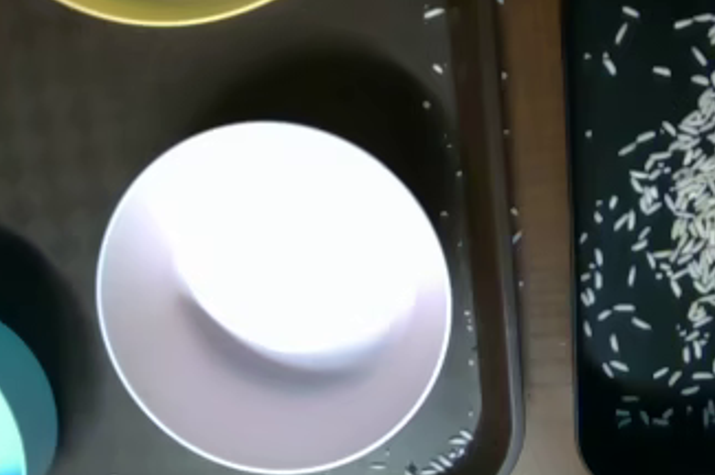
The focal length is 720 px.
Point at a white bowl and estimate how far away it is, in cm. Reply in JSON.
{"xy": [278, 282], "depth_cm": 27.8}
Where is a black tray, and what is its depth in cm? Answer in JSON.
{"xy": [18, 100], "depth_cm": 28.5}
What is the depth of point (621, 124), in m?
0.25
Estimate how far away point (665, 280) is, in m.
0.26
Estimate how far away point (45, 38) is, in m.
0.28
